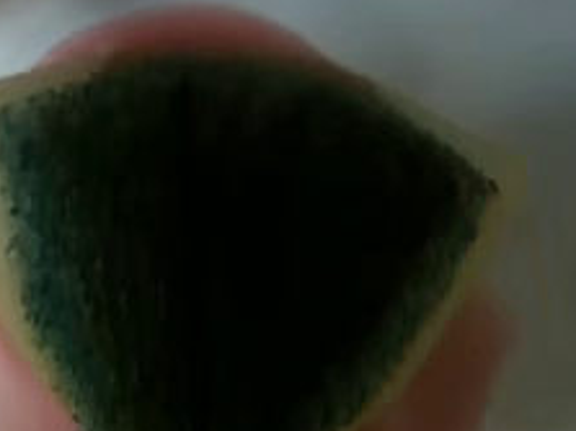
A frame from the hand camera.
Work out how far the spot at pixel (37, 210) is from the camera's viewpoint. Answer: 79 mm
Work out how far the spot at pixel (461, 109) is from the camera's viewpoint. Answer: 96 mm
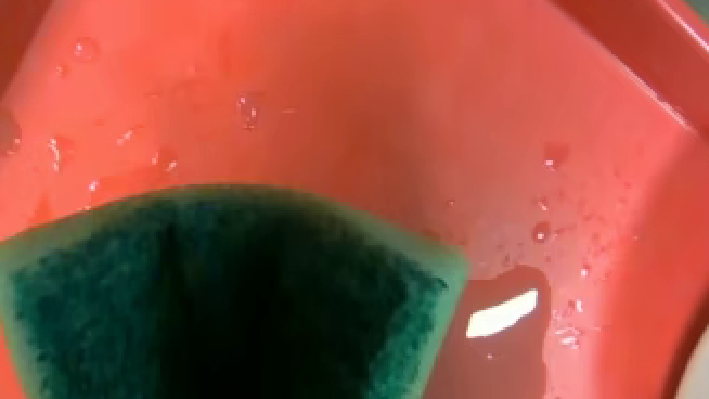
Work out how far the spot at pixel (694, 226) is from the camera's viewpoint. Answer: 242 mm
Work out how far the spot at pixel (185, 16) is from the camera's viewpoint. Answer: 157 mm
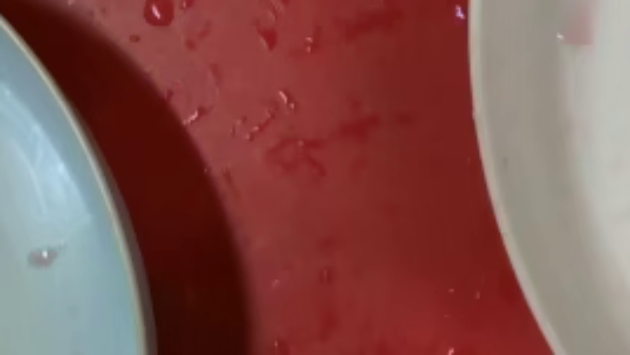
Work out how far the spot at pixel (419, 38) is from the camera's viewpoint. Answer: 137 mm
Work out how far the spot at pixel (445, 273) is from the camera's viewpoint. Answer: 136 mm
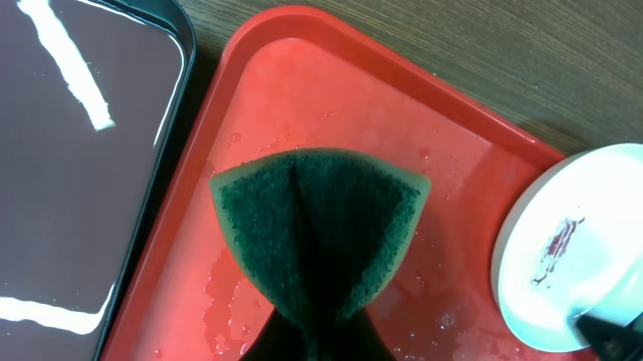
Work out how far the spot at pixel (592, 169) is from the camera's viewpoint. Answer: 261 mm
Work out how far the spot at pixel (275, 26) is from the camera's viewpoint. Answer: 191 mm
